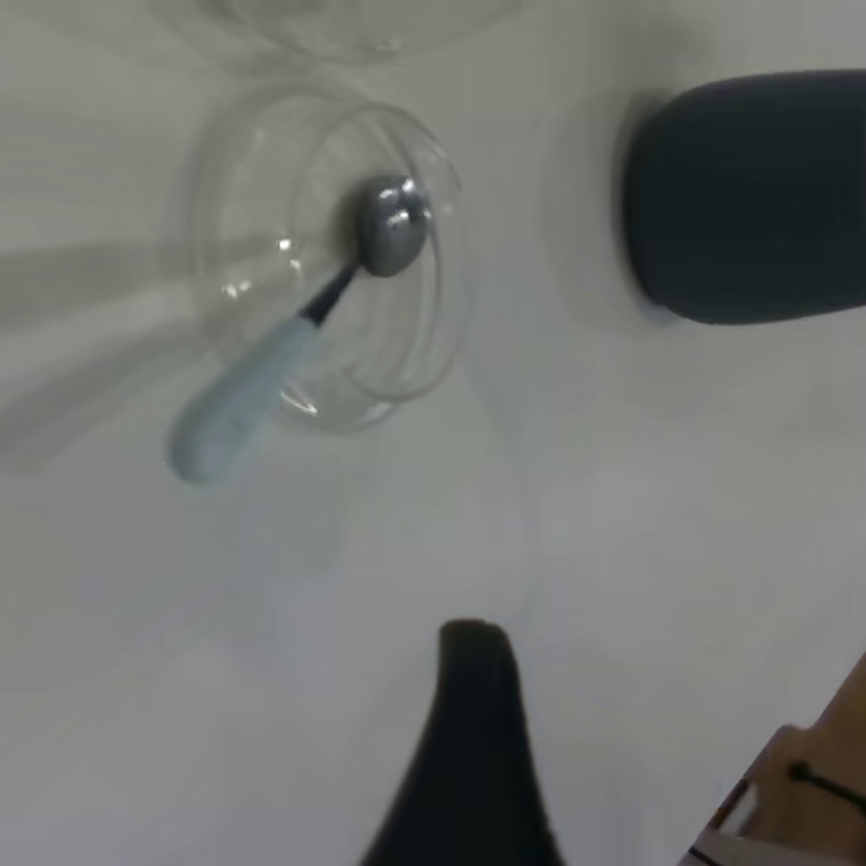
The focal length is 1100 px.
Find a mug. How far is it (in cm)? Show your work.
Pixel: (769, 184)
Edge pixels: (765, 76), (776, 319)
Size in pixels = sqrt((776 - 765)^2 + (319 - 76)^2) = 243 px
Physical size: about 8.9 cm
Depth = focal length * physical size / size in pixels = 1100 * 8.9 / 243 = 40.3 cm
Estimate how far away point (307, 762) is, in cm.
29.5
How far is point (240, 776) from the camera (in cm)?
27.6
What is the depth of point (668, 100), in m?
0.453
